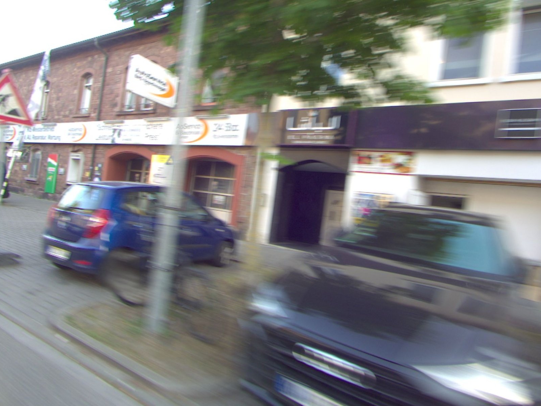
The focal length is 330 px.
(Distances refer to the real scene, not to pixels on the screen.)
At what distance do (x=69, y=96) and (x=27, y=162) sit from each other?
5.15 metres

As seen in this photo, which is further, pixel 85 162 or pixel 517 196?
pixel 85 162

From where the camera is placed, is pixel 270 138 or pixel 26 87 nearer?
pixel 270 138

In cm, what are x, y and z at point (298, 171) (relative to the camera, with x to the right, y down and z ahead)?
(106, -114, 1246)

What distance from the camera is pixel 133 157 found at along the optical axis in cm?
1569

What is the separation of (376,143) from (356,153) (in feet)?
2.09

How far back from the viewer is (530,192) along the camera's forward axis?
7312mm

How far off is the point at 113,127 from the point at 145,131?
92.6 inches

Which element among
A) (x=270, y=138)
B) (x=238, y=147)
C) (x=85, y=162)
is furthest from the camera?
(x=85, y=162)

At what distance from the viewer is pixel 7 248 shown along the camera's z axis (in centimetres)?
694

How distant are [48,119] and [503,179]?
21.5 meters

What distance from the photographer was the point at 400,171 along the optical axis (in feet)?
26.9

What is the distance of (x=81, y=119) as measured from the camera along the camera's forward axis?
675 inches

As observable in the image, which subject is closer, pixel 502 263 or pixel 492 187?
pixel 502 263

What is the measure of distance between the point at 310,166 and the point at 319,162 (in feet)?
4.14

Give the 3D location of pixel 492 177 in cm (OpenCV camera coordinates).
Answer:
(485, -53, 708)

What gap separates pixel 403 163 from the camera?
8187 millimetres

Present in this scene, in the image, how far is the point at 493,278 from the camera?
2.55 meters

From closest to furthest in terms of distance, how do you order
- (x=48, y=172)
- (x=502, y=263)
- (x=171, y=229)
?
(x=502, y=263)
(x=171, y=229)
(x=48, y=172)

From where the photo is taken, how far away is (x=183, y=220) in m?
6.03

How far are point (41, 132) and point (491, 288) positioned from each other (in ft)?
73.6

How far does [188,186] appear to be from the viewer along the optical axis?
13.9m

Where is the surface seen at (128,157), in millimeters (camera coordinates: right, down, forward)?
(-6451, -2013, 15598)
